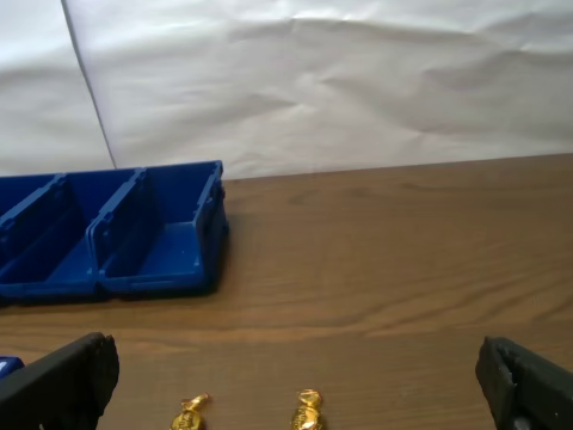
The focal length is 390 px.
Query: Is the blue tray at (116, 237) less than 30 inches from the gripper's fingertips? Write 1 for yes and 0 for no.
Result: 1
